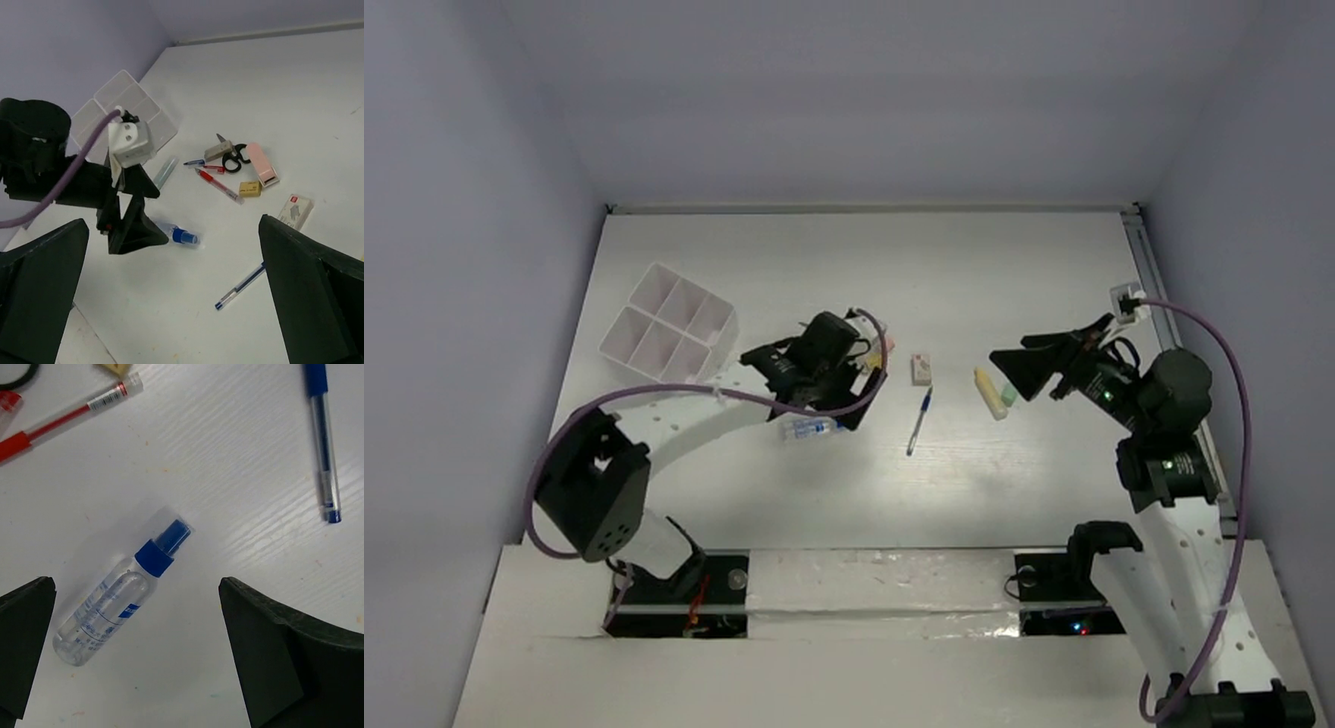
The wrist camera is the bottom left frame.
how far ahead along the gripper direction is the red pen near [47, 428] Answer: about 10.0 cm
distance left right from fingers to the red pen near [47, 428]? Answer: left 5.9 cm
